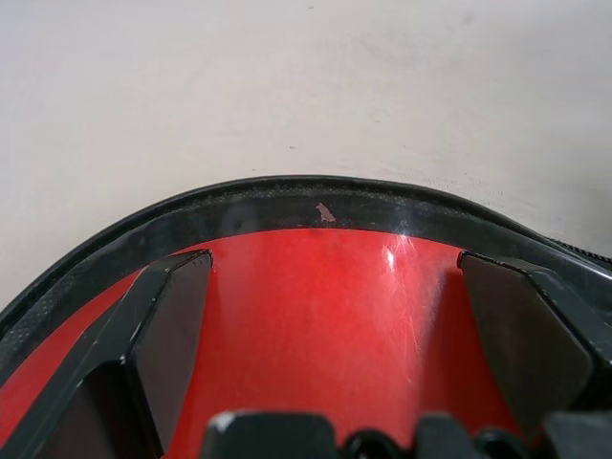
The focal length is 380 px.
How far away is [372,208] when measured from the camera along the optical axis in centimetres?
12.4

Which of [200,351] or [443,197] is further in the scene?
[443,197]

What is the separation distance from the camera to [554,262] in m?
0.108

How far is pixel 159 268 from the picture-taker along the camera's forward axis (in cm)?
7.9

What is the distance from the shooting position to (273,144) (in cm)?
15.9

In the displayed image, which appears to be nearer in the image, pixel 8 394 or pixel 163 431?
pixel 163 431

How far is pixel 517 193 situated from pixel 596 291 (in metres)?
0.047

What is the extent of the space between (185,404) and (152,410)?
0.027 m

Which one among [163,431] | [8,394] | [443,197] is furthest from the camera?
[443,197]

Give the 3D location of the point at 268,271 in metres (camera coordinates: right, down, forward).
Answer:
(-0.011, 0.012, 0.109)

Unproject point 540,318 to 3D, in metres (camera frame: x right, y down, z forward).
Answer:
(0.043, 0.016, 0.068)

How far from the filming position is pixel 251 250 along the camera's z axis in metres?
0.113

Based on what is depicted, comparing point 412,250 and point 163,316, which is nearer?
point 163,316

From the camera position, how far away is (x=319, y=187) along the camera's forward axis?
0.129 metres

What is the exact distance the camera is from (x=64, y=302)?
108 millimetres

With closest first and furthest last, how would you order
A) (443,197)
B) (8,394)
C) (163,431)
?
1. (163,431)
2. (8,394)
3. (443,197)

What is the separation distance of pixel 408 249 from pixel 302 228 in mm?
33

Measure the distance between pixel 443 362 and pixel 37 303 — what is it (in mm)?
113

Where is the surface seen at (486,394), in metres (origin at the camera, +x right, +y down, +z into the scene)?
(0.041, 0.037, 0.085)

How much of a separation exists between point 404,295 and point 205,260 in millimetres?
56

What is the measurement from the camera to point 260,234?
11.7cm

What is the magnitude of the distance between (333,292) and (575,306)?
5.7cm

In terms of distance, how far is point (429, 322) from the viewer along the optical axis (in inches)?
3.84
